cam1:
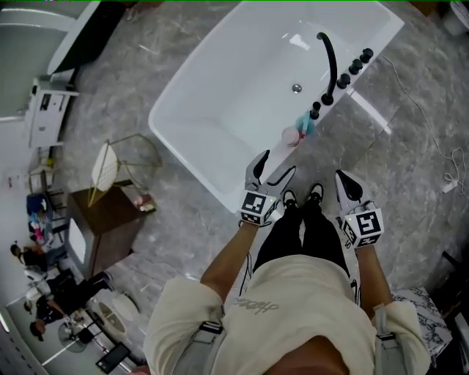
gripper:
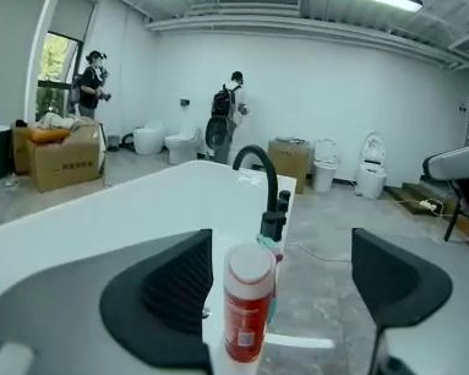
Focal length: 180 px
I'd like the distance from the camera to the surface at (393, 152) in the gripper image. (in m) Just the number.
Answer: 2.37
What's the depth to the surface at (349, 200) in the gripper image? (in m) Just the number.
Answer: 2.23
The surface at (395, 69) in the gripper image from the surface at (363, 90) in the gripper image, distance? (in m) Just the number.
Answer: 0.73
